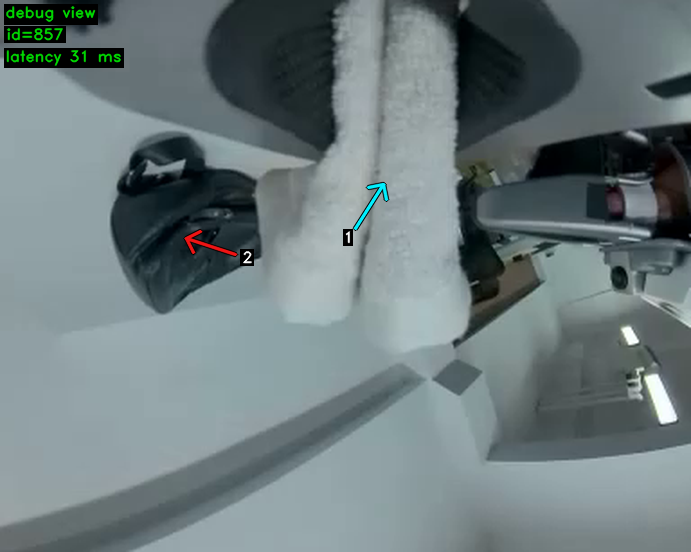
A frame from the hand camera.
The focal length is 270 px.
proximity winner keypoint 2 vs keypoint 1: Keypoint 1.
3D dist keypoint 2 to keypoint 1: 40.4 cm.
